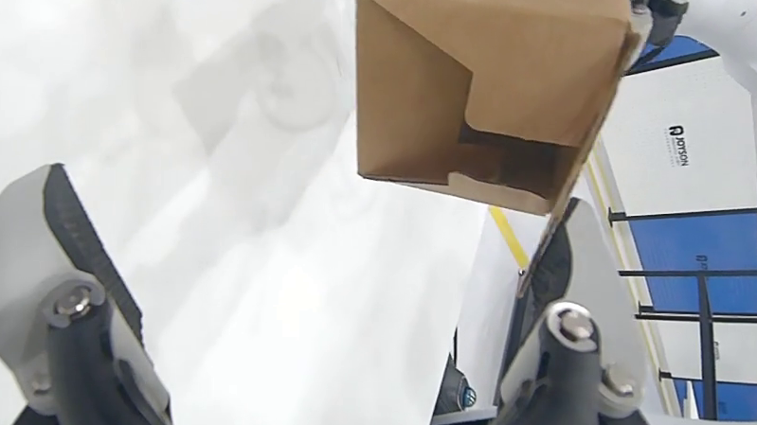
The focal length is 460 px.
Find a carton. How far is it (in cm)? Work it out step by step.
Location: (498, 44)
Edges: (356, 19), (620, 77)
Size in the image = √((620 − 356)² + (77 − 19)²) = 270 px
Real size ≈ 8.1 cm
Distance = focal length × real size / size in the image = 460 × 8.1 / 270 = 13.8 cm
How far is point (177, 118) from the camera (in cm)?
24.4
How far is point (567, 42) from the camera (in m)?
0.125
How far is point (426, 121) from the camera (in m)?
0.178
